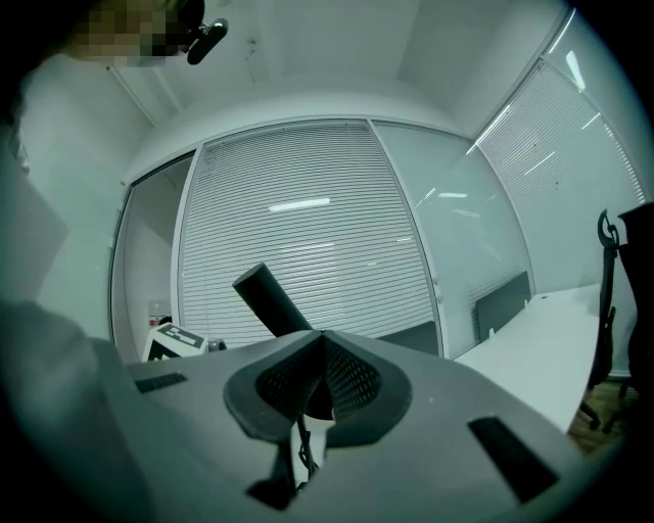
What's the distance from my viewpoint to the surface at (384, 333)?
Estimated at 0.584 m.
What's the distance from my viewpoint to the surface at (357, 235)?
Estimated at 0.678 m.
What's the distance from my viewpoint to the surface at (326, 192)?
Estimated at 0.724 m.
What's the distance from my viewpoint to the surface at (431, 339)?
Estimated at 0.567 m.
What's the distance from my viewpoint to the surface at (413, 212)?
Estimated at 0.699 m.
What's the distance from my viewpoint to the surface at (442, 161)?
Estimated at 0.832 m.
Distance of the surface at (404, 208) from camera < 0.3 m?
No
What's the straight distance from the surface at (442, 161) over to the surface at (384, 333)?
Best guess: 1.175 m.
